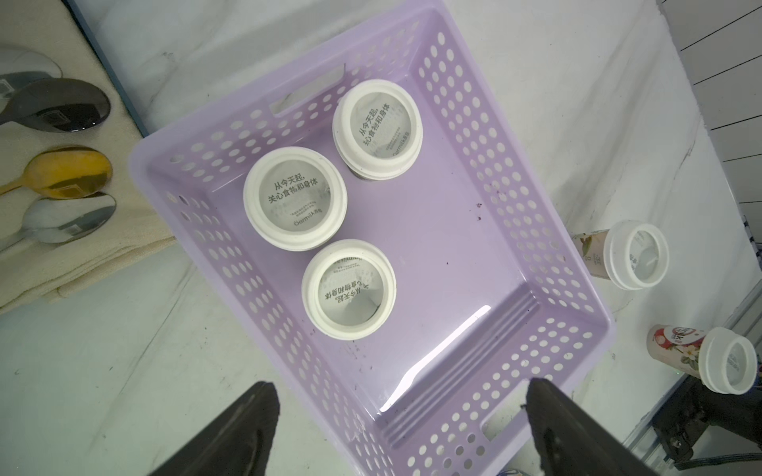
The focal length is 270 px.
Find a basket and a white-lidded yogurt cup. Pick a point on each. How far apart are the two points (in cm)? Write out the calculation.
Basket: pixel (411, 395), depth ~ 28.7 cm
White-lidded yogurt cup: pixel (295, 189), depth ~ 18.9 cm
Difference in the image plane ~ 21.1 cm
Depth difference = 28.7 - 18.9 = 9.8 cm
Distance = sqrt(difference in the image plane**2 + depth difference**2) = sqrt(21.1**2 + 9.8**2) = 23.3 cm
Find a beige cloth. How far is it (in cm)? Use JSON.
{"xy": [115, 243], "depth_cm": 19.3}
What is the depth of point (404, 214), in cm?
28.7
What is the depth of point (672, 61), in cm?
40.0
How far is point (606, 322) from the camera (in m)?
0.253
